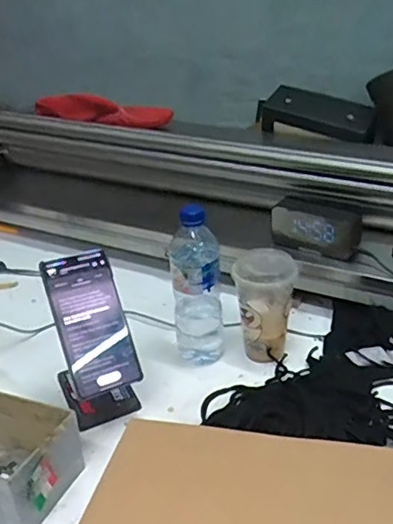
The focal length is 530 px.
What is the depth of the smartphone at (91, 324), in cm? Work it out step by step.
Edges: (70, 255), (111, 389)
Physical size across the view ≈ 16.2 cm
Size in pixels = sqrt((111 - 70)^2 + (389 - 255)^2) = 140 px
Distance = focal length * physical size / size in pixels = 530 * 16.2 / 140 = 61.3 cm
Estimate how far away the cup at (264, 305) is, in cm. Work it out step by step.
Edges: (264, 248), (264, 363)
Physical size across the view ≈ 16.4 cm
Size in pixels = 363 - 248 = 115 px
Distance = focal length * physical size / size in pixels = 530 * 16.4 / 115 = 75.6 cm
